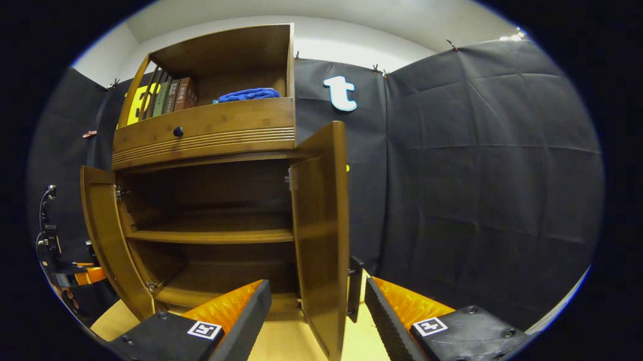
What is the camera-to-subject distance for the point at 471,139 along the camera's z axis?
0.68 m

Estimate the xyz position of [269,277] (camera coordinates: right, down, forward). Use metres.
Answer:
(-0.201, 0.429, 0.657)

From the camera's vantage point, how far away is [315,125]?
1.07 meters

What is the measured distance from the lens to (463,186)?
73.0 cm

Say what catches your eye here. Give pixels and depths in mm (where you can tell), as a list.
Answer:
- bare wooden shelf (210, 236): 431 mm
- blue cloth (246, 95): 489 mm
- pale floor (289, 360)
- wooden shoe cabinet (210, 129): 383 mm

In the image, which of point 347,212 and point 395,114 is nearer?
point 347,212

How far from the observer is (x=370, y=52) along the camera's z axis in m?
1.23

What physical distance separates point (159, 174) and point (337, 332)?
808 mm

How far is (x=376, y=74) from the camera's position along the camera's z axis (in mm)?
1237

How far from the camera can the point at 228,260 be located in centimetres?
75.0

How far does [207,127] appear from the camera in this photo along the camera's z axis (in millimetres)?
381

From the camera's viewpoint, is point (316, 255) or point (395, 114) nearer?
point (316, 255)

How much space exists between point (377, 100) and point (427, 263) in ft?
3.95

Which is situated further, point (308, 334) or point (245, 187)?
point (245, 187)

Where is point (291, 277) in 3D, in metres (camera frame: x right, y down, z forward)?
(-0.114, 0.426, 0.665)

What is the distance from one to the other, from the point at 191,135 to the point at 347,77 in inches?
45.12

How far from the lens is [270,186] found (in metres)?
0.80

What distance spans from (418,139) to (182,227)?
3.916ft
